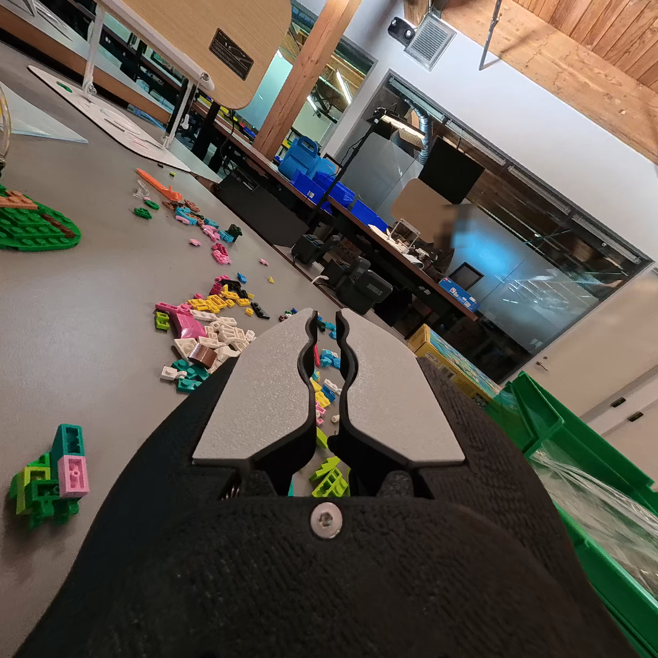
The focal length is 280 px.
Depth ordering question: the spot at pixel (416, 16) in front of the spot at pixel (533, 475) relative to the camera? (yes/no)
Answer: no
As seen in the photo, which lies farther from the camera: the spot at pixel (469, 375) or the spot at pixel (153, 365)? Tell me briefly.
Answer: The spot at pixel (469, 375), by depth.
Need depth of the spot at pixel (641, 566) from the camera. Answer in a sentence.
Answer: The camera is 245 millimeters from the spot at pixel (641, 566).
